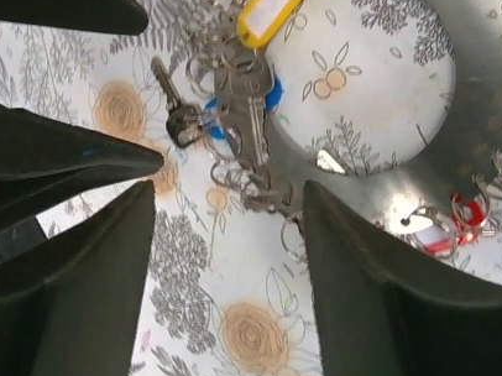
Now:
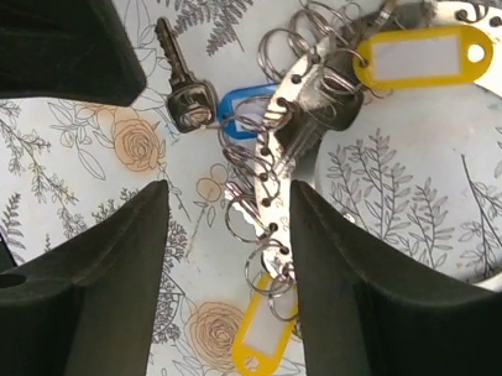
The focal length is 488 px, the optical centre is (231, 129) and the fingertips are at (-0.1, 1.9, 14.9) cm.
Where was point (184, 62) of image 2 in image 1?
[176, 90]
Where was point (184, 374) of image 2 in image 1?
out of view
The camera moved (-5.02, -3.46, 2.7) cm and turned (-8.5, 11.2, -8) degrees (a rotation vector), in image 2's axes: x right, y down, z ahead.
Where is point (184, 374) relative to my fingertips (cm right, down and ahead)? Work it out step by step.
In image 1: out of view, so can't triangulate
Estimated depth ≈ 25.8 cm
Right of the camera = (x − centre x) × depth / focal length = (184 − 231) × 25.8 / 488 = -2.5 cm
Down from the camera = (y − centre y) × depth / focal length = (374 − 129) × 25.8 / 488 = 13.0 cm
From the fingertips = (right, down, depth) − fingertips = (-2.5, 13.0, 25.8) − (-0.1, 1.9, 14.9) = (-2.4, 11.1, 10.9) cm
Is that point where the fingertips would close? no
